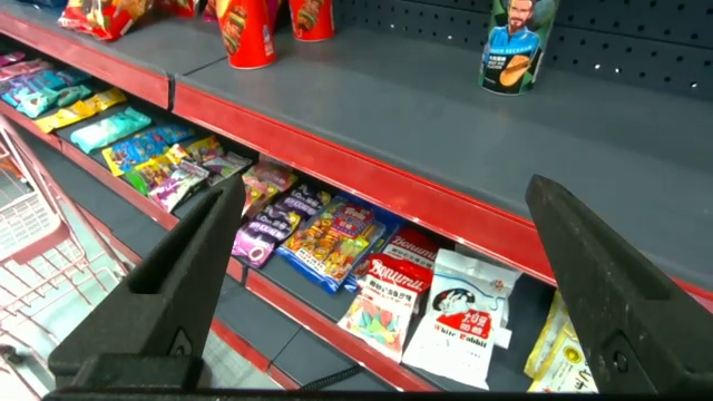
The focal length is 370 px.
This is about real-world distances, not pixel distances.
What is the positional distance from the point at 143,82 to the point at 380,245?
508 millimetres

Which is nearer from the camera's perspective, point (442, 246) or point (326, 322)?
point (326, 322)

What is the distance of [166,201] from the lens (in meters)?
0.895

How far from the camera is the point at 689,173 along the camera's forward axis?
1.046ft

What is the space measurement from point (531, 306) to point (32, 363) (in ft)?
4.598

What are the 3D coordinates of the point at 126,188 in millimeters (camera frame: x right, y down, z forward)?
(-606, -38, 958)

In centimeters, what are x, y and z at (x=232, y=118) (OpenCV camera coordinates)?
(-14.4, -9.7, 42.0)

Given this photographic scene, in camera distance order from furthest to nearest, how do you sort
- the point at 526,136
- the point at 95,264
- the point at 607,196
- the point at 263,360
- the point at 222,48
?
the point at 95,264, the point at 263,360, the point at 222,48, the point at 526,136, the point at 607,196

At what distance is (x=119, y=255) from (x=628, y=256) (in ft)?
5.383

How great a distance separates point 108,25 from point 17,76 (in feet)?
4.133

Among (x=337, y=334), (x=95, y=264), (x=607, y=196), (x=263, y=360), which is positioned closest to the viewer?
(x=607, y=196)

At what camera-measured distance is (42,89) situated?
1.323 metres

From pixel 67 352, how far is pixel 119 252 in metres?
1.580

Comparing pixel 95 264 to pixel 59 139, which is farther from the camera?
pixel 95 264

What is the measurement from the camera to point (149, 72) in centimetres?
50.4

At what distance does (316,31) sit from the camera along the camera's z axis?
0.552 meters

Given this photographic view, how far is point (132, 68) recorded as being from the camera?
20.43 inches

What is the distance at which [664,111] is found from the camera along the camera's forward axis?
1.308ft

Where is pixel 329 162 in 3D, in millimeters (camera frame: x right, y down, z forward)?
(-28, -40, 356)

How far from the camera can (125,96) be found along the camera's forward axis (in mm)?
1284

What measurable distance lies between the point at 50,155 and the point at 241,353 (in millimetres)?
1434

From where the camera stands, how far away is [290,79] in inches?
18.11

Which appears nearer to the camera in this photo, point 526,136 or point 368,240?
point 526,136
